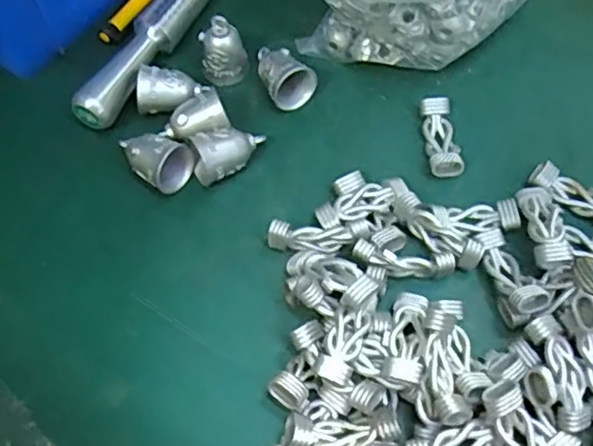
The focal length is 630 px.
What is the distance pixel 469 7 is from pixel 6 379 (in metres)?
0.28

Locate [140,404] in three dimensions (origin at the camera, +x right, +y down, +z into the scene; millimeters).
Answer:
(-66, 77, 266)

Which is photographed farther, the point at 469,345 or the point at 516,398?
the point at 469,345

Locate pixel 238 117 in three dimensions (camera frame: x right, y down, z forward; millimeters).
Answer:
(-30, -55, 329)

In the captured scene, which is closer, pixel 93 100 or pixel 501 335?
pixel 501 335

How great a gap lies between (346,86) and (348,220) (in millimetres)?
85

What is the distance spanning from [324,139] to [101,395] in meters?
0.16

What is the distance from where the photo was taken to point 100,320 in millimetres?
282

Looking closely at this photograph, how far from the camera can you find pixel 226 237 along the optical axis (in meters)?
0.30

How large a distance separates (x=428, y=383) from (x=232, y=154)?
0.14 meters

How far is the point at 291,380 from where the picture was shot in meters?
0.26

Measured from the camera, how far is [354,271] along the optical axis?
271 mm

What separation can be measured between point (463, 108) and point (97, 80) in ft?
0.62

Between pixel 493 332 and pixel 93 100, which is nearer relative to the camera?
pixel 493 332

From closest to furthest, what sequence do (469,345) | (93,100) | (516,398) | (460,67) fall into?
(516,398)
(469,345)
(93,100)
(460,67)

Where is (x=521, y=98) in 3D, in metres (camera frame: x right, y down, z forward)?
(0.120, -0.066, 0.334)

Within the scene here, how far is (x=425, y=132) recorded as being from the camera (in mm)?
325

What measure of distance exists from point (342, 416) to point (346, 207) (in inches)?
3.75

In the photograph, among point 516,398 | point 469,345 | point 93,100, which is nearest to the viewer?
point 516,398

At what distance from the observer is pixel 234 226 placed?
30.4 cm

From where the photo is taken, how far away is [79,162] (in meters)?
0.32

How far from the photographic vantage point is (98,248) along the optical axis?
0.978 ft

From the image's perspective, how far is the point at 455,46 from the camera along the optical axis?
0.32 meters
